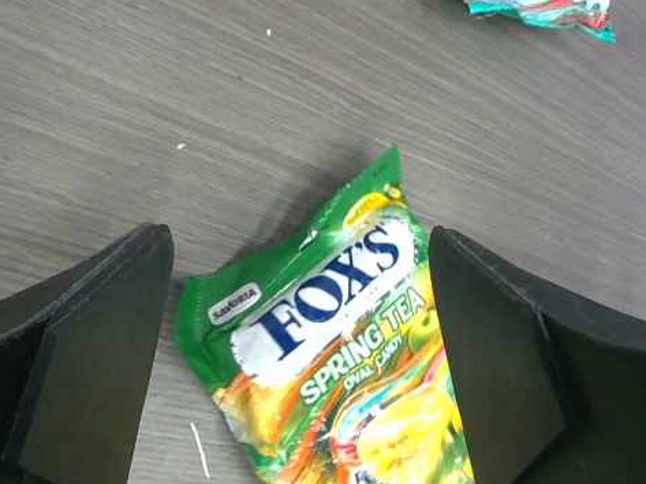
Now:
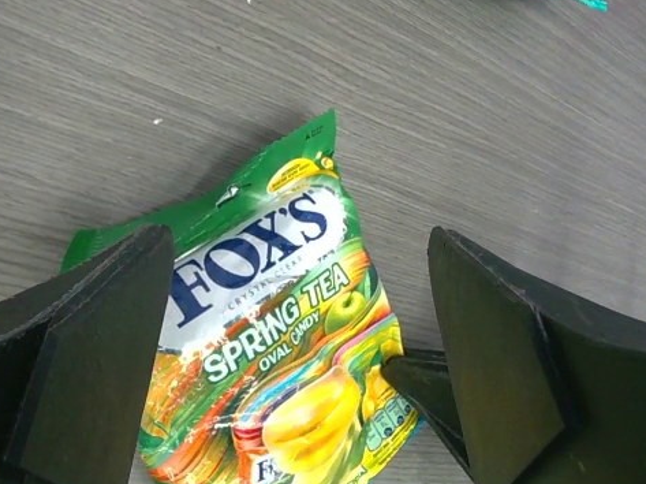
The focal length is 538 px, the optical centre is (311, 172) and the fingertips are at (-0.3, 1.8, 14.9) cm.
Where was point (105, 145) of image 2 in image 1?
[132, 168]
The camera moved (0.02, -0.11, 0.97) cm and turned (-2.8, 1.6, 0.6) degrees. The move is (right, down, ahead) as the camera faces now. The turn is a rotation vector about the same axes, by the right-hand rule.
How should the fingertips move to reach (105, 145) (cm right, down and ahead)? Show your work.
In image 1: (132, 168)
Lens distortion: small
With the camera's turn undone = (132, 168) rotated by (2.8, -1.6, -0.6) degrees = (115, 143)
Disparity in x = 115 - 105 = 10 px
Pixels from centre = 115 - 311 = -196 px
Depth = (focal length * move right - pixels from centre * move ahead) / disparity = (538 * 0.02 - (-196) * 0.97) / 10 = (10.76 - (-190.12)) / 10 = 200.88 / 10 = 20.1 cm
Right of the camera = (x - centre x) * depth / focal length = (105 - 311) * 20.1 / 538 = -7.7 cm
Down from the camera = (y - centre y) * depth / focal length = (145 - 172) * 20.1 / 538 = -1.0 cm
Offset = (right, down, depth) - fingertips = (-7.7, -1.0, 20.1) - (-0.3, 1.8, 14.9) = (-7.4, -2.8, 5.2) cm
Between the fingers? no
